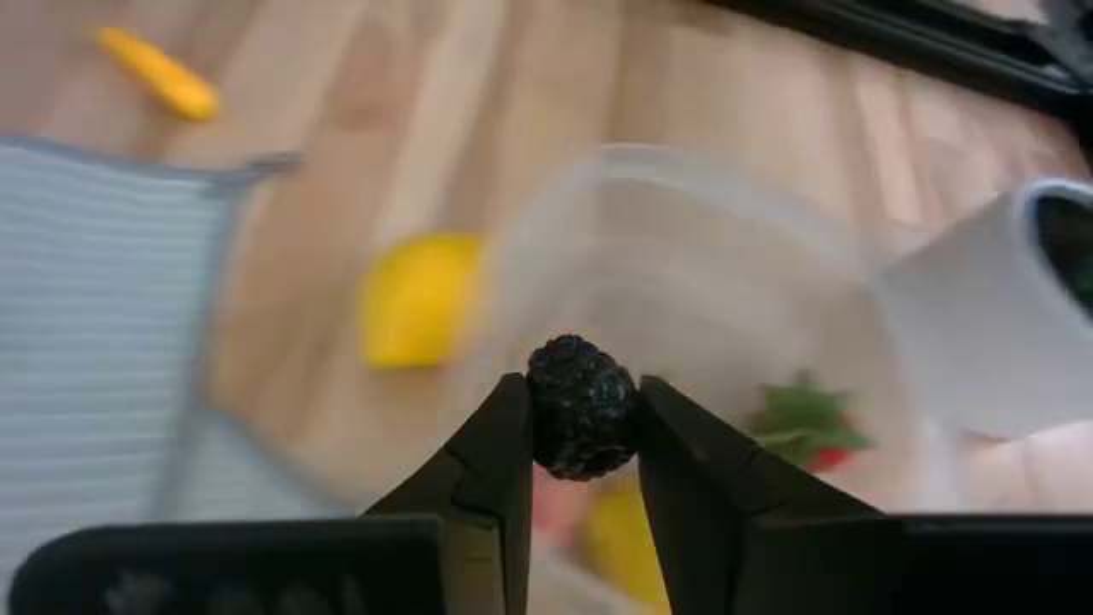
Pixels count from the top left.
Operator: To make the dark berry seen at [578, 383] as far from the camera as the yellow lemon seen at [415, 298], which way would the dark berry seen at [578, 383] need to move, away from the camera or toward the camera?
Robot: Away from the camera.
Operator: Splitting the photo down the middle, which half would be wrong to throw away if the white plant pot seen at [987, 323] is needed, right or left?
Robot: Right.
